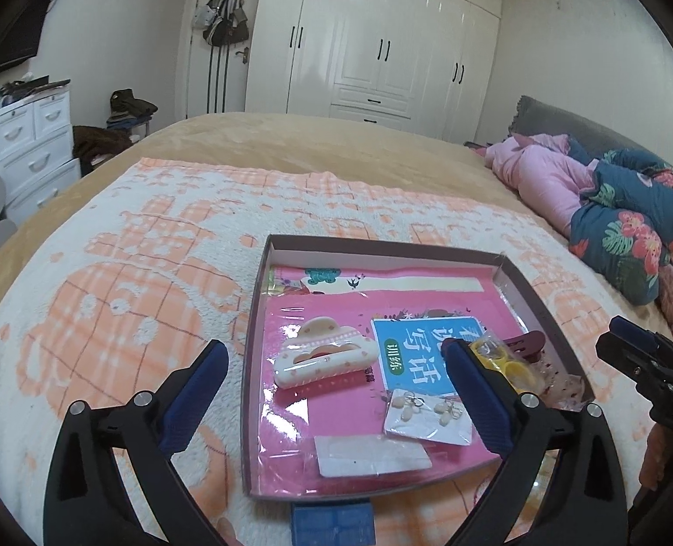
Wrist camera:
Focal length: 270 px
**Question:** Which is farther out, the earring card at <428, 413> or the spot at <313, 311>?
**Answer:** spot at <313, 311>

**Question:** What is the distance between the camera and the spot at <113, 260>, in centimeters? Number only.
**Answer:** 23.2

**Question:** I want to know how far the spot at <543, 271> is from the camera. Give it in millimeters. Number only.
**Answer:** 374

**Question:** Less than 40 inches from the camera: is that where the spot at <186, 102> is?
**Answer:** no

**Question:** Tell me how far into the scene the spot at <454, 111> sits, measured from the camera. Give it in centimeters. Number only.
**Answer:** 221.6

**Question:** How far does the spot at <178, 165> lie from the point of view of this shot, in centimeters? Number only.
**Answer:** 47.4

